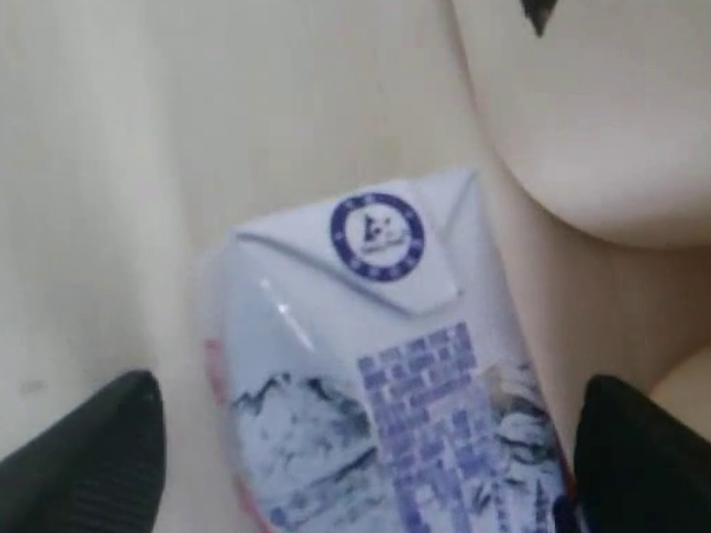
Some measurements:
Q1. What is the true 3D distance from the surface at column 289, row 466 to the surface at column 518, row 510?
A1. approx. 3 cm

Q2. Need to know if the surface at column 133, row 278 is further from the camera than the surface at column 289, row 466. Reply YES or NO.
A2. YES

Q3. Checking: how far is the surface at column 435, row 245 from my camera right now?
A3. approx. 10 cm

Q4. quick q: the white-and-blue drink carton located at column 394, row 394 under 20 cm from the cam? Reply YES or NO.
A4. YES

